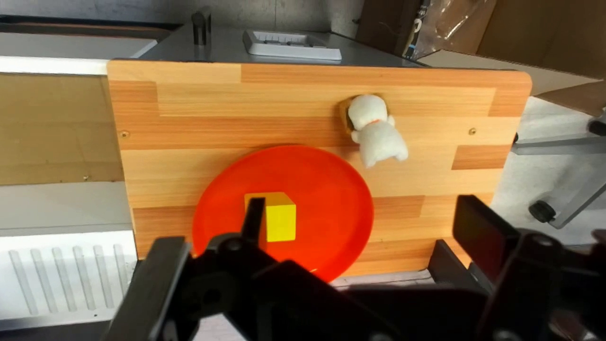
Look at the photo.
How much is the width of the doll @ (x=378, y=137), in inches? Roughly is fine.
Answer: 2 in
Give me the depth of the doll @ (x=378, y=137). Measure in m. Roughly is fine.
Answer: 0.32 m
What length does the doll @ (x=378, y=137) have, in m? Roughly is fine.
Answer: 0.07 m
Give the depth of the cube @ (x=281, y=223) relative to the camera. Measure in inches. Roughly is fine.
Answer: 13 in
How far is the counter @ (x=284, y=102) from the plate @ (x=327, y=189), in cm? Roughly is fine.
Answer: 10 cm
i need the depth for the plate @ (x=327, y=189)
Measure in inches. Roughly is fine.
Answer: 14 in
